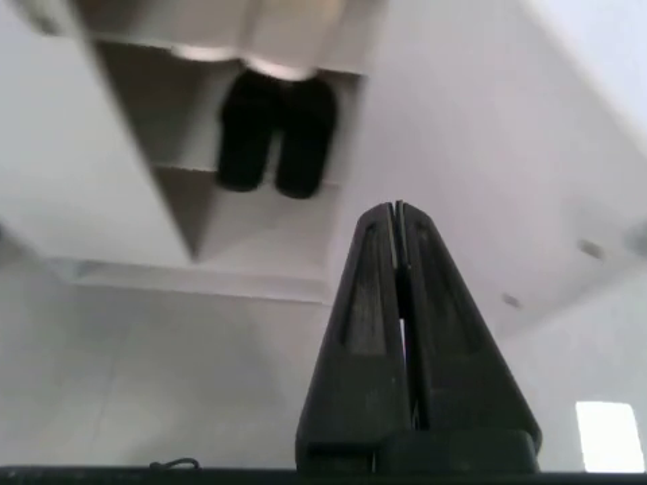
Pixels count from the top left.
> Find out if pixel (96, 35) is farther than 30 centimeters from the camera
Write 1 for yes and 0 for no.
1
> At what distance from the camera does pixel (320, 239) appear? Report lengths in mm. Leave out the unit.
907
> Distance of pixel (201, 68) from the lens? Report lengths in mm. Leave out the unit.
732
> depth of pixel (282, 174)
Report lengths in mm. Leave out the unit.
669
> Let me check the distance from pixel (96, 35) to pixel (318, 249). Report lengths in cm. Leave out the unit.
54.1
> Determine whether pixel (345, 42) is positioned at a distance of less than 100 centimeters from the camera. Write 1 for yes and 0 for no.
1
